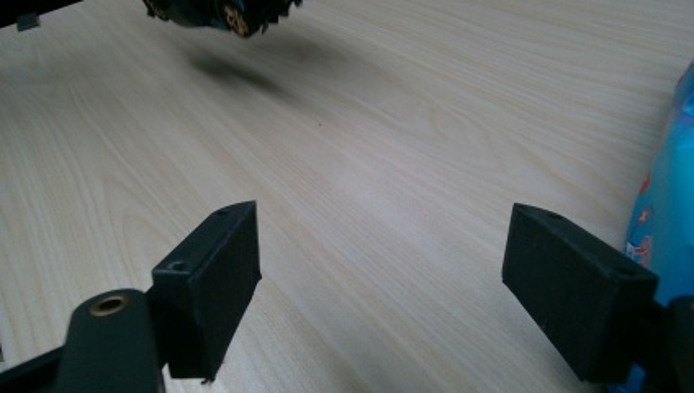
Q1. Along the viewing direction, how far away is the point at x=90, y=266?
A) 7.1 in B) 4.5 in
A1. A

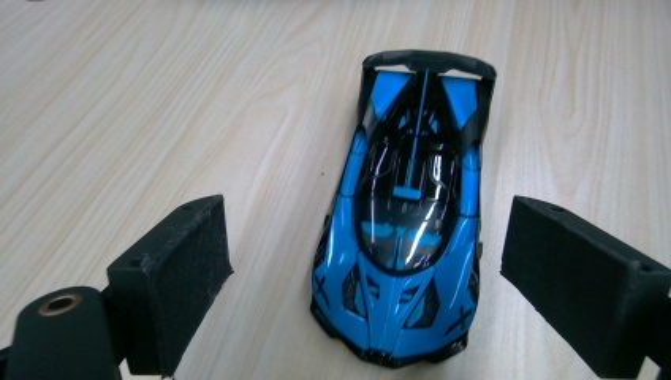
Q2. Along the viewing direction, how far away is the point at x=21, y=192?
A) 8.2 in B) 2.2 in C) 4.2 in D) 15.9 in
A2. A

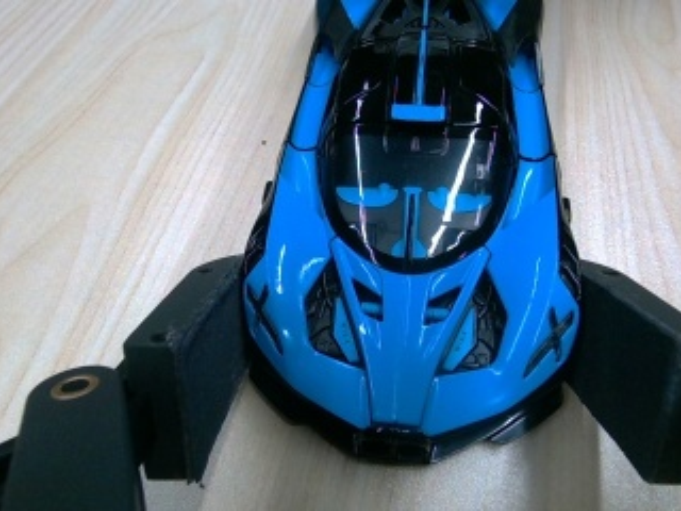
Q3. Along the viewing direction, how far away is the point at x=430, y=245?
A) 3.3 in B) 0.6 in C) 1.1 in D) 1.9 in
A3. A

